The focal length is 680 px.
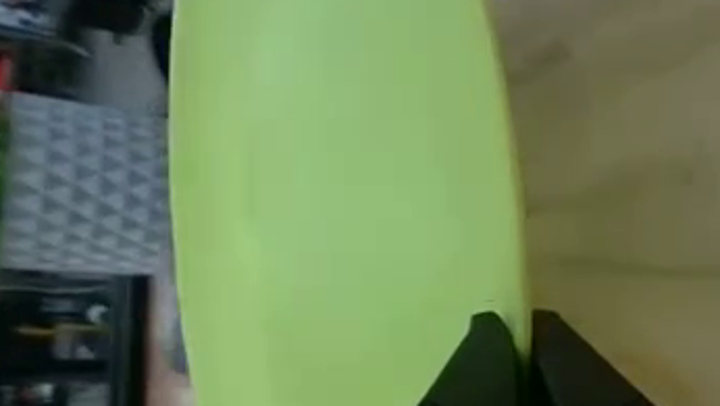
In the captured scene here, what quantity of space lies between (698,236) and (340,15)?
0.106 metres

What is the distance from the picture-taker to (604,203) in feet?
0.630

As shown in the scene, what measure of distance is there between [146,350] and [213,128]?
435 millimetres

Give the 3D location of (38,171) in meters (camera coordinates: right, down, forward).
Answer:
(-0.221, -0.021, 0.492)

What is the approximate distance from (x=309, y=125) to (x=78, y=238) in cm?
38.4

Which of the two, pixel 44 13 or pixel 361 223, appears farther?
pixel 44 13

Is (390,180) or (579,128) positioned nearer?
(390,180)

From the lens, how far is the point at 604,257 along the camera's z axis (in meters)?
0.190

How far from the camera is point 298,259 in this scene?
19.8cm

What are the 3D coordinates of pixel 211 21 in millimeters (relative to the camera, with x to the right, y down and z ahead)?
(-47, -59, 226)

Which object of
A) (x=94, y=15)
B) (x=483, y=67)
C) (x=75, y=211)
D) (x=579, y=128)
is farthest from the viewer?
(x=94, y=15)

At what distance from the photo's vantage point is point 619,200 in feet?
0.613

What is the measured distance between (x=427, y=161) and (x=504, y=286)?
0.044 meters

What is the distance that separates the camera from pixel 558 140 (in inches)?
8.31

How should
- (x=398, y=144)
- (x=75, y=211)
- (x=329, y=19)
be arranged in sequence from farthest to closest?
(x=75, y=211) → (x=329, y=19) → (x=398, y=144)

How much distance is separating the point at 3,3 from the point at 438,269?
4.784 metres

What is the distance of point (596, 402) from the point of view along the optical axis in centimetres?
7.0

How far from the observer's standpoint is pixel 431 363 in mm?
139

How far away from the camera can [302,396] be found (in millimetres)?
193

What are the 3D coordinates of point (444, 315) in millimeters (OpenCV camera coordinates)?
(17, 23, 135)

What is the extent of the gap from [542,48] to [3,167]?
41.2 centimetres

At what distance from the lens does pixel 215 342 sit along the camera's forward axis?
24.0cm

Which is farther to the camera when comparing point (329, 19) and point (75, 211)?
point (75, 211)
